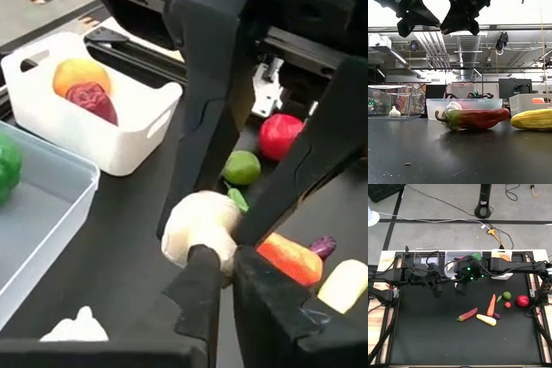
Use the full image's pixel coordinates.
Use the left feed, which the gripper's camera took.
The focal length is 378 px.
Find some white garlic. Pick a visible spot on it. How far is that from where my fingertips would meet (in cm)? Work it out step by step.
Where the fingertips would meet: pixel (226, 262), depth ≈ 11.0 cm
White garlic: pixel (200, 226), depth ≈ 11.9 cm
Ahead = object depth - fingertip depth = 11.9 - 11.0 = 0.9 cm
Right of the fingertips ≈ -0.7 cm
Down from the fingertips ≈ -0.9 cm
Straight-line distance = sqrt(ahead^2 + right^2 + down^2) = sqrt(0.9^2 + (-0.7)^2 + (-0.9)^2) = 1.5 cm
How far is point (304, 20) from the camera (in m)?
0.12
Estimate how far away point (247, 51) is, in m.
0.13
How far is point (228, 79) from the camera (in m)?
0.12
